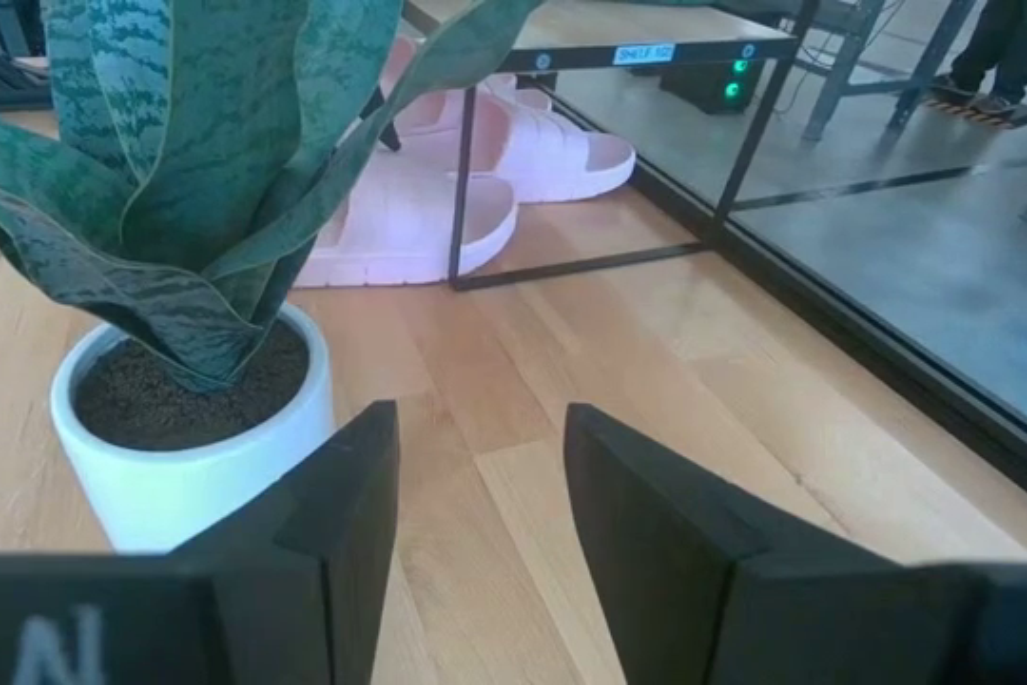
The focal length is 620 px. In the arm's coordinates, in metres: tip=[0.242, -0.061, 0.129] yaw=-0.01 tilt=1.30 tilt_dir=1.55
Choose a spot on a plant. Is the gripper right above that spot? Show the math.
Plant: at (155, 217)
Where the gripper would land: below the picture
Gap right in the picture: about -0.079 m
Gap up in the picture: about 0.066 m
Picture right, in the arm's axes = (cos(yaw), sin(yaw)) = (cos(-0.01), sin(-0.01)) = (1.000, -0.010)
Picture up, in the arm's axes = (-sin(yaw), cos(yaw)) = (0.010, 1.000)
Move = gap right * picture right + gap up * picture up = -0.079 * (1.000, -0.010) + 0.066 * (0.010, 1.000) = (-0.078, 0.067) m
Goal = tip + move = (0.242, -0.061) + (-0.078, 0.067) = (0.164, 0.006) m
Length of the move = sqrt((-0.078)^2 + 0.067^2) = 0.103 m
Lined up (within 0.02 m)? 0.103 >= 0.02, so no
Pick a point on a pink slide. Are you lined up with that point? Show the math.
Pink slide: at (383, 238)
Where the gripper would land: below the picture
Gap right in the picture: about -0.035 m
Gap up in the picture: about 0.282 m
Picture right, in the arm's axes = (cos(yaw), sin(yaw)) = (cos(-0.01), sin(-0.01)) = (1.000, -0.010)
Picture up, in the arm's axes = (-sin(yaw), cos(yaw)) = (0.010, 1.000)
Move = gap right * picture right + gap up * picture up = -0.035 * (1.000, -0.010) + 0.282 * (0.010, 1.000) = (-0.032, 0.282) m
Goal = tip + move = (0.242, -0.061) + (-0.032, 0.282) = (0.210, 0.221) m
Length of the move = sqrt((-0.032)^2 + 0.282^2) = 0.284 m
Lined up (within 0.02 m)? 0.284 >= 0.02, so no
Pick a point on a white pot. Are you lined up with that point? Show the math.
White pot: at (160, 493)
Where the gripper would land: below the picture
Gap right in the picture: about -0.094 m
Gap up in the picture: about 0.055 m
Picture right, in the arm's axes = (cos(yaw), sin(yaw)) = (cos(-0.01), sin(-0.01)) = (1.000, -0.010)
Picture up, in the arm's axes = (-sin(yaw), cos(yaw)) = (0.010, 1.000)
Move = gap right * picture right + gap up * picture up = -0.094 * (1.000, -0.010) + 0.055 * (0.010, 1.000) = (-0.093, 0.056) m
Goal = tip + move = (0.242, -0.061) + (-0.093, 0.056) = (0.149, -0.005) m
Length of the move = sqrt((-0.093)^2 + 0.056^2) = 0.109 m
Lined up (within 0.02 m)? 0.109 >= 0.02, so no
